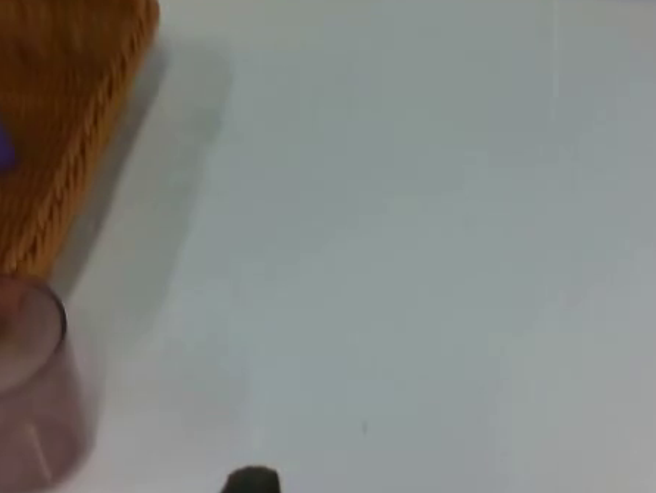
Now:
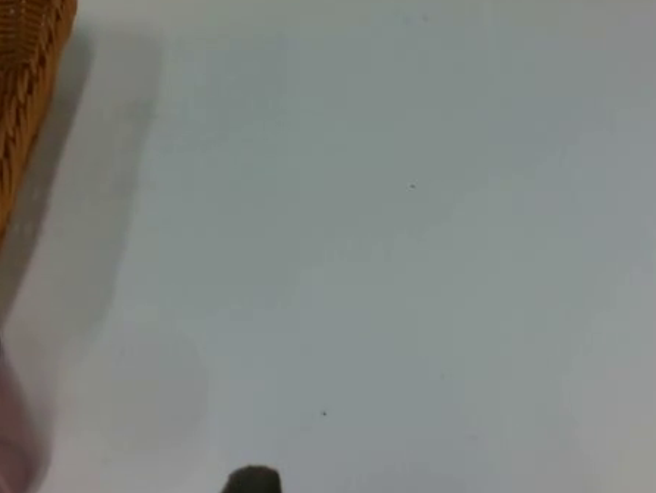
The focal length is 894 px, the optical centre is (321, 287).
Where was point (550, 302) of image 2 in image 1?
[590, 343]
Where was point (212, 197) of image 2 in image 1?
[268, 211]
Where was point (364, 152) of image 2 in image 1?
[419, 181]
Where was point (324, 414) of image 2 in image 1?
[358, 429]
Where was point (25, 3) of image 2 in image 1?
[109, 13]
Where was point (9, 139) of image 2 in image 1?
[86, 138]
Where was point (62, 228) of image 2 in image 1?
[123, 227]
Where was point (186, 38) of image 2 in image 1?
[257, 58]
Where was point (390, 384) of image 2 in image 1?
[425, 407]
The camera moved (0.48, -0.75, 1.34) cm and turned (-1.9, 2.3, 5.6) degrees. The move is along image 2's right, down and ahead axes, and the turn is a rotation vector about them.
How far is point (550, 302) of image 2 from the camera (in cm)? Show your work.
In image 1: (590, 343)
Lens distortion: small
Corrected for the turn = (590, 343) rotated by (1.9, -2.3, -5.6) degrees = (554, 288)
Parallax in y = 288 − 302 = -14 px
Pixels from centre = 288 − 287 = 1 px
Depth = (focal length × move down − pixels from centre × move ahead) ÷ parallax = (894 × (-0.75) − 1 × 1.34) ÷ (-14) = (-670.5 − 1.34) ÷ (-14) = -671.84 ÷ (-14) = 48.0 cm
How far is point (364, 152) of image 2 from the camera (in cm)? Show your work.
In image 1: (419, 181)
Lens distortion: small
Corrected for the turn = (419, 181) rotated by (1.9, -2.3, -5.6) degrees = (371, 144)
Parallax in y = 144 − 152 = -8 px, too small to triangulate
Depth ≈ 56.6 cm
